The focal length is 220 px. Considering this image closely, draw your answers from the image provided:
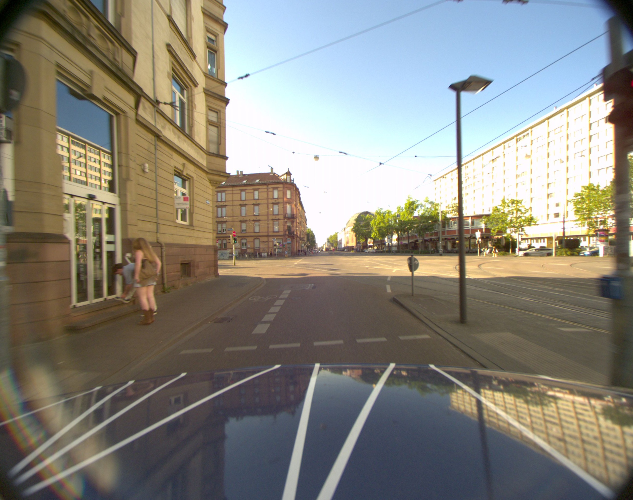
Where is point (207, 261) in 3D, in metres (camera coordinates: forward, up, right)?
(11.05, -0.46, -5.46)

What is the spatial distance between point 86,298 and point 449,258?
55063mm

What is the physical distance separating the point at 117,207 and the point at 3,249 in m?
2.08

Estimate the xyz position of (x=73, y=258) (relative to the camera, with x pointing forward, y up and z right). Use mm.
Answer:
(4386, -119, -4815)

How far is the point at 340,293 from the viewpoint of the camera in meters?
9.18

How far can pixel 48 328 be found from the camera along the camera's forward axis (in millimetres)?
3702

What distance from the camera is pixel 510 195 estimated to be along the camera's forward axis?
73717 millimetres

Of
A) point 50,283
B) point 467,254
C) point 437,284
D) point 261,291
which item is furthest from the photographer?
point 467,254

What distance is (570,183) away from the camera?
5646 cm

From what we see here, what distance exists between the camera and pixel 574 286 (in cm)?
1135

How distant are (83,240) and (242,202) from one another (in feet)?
162

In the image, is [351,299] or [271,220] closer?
[351,299]

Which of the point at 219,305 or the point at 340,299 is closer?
the point at 219,305

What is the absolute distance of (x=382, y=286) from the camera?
35.3 ft

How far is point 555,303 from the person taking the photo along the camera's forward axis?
24.5ft

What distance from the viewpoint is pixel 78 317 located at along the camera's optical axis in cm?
434

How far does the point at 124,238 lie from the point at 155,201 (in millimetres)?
2966

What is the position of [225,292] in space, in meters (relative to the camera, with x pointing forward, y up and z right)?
(8.63, -1.55, -3.58)

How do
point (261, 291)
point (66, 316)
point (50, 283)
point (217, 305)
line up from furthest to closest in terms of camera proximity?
point (261, 291)
point (217, 305)
point (66, 316)
point (50, 283)

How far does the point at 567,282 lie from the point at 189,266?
20047mm

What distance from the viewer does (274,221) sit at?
164ft

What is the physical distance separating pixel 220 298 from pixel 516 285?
45.9 feet

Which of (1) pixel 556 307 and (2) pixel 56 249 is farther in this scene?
(1) pixel 556 307
